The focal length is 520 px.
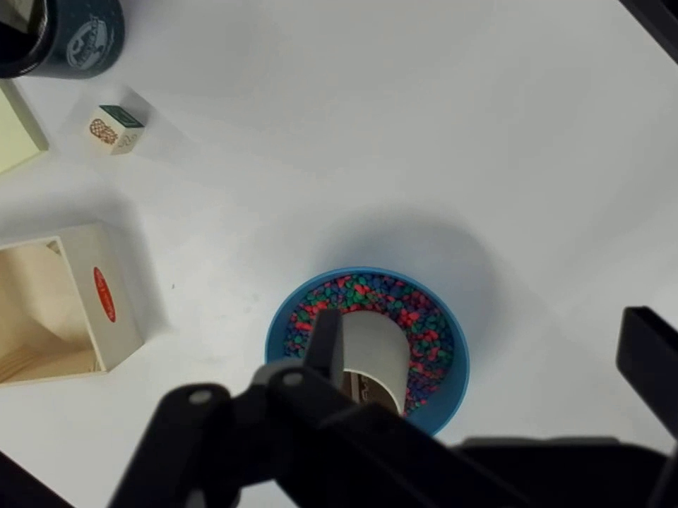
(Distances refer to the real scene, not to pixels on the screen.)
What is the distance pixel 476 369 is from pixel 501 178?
185mm

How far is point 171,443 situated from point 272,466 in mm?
28

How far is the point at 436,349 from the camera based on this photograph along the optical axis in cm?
44.3

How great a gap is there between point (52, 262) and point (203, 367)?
18.0 cm

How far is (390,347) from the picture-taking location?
398mm

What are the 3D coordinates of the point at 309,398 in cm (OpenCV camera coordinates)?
(-0.6, 3.0, 10.9)

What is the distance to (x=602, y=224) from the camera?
1.406 ft

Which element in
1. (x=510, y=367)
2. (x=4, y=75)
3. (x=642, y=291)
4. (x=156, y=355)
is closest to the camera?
(x=4, y=75)

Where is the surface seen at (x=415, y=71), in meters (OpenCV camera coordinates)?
(0.064, -0.151, 0.427)

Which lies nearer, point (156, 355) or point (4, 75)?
point (4, 75)

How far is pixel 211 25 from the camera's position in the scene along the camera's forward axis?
0.450 metres

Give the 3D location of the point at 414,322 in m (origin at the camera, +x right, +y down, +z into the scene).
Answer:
(0.065, 0.059, 0.439)

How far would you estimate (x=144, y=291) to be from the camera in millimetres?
539

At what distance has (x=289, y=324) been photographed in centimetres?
46.4

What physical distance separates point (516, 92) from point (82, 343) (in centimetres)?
49.2

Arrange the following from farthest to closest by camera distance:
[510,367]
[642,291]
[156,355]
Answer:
[156,355], [510,367], [642,291]

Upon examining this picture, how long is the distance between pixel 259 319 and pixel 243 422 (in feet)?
1.365

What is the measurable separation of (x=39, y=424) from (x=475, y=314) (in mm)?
500

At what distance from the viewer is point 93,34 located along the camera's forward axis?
0.428 metres

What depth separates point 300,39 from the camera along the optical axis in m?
0.439

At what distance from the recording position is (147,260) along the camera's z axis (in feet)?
1.733

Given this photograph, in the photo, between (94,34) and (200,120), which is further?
(200,120)

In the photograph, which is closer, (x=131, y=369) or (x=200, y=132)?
(x=200, y=132)
